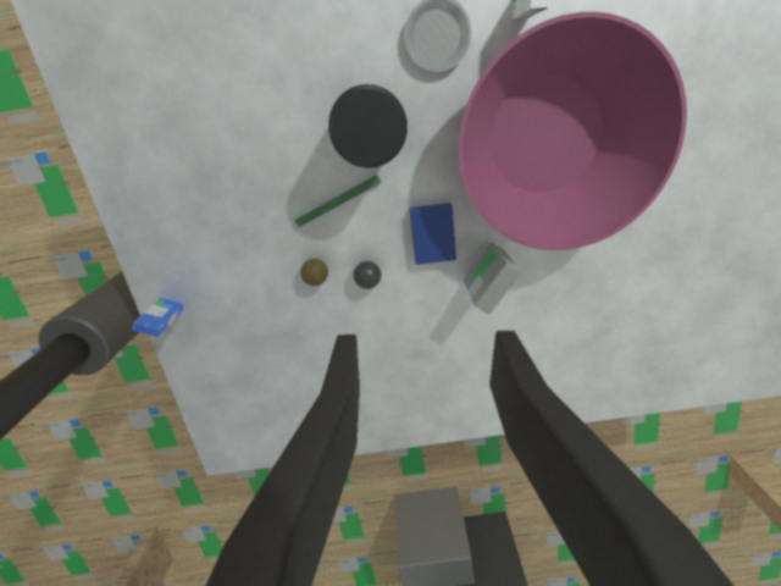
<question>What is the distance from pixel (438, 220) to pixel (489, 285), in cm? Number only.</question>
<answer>10.0</answer>
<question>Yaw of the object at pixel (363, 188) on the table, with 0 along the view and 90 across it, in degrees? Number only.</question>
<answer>65</answer>
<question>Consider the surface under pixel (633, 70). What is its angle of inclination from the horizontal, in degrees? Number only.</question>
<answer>60</answer>
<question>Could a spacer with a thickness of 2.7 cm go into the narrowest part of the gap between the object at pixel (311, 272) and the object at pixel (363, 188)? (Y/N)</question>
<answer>Y</answer>
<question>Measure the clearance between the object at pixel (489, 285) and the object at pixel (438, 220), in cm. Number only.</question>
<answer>2.9</answer>
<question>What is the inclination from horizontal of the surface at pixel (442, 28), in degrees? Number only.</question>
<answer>0</answer>
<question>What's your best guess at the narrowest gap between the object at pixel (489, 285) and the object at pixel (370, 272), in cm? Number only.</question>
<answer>10.7</answer>
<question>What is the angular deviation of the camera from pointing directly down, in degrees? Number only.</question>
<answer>23</answer>
